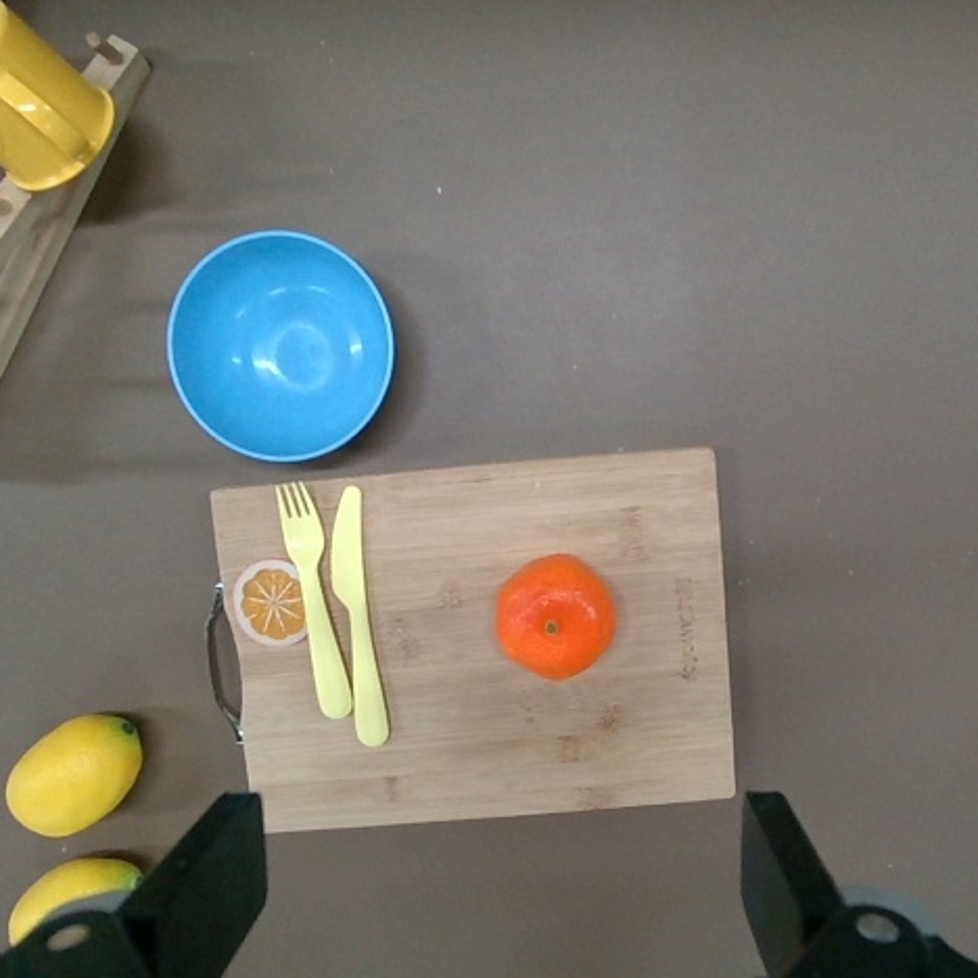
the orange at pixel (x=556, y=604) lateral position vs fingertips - right by 0.01 m
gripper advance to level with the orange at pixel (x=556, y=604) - 0.31 m
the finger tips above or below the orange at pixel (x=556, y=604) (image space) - below
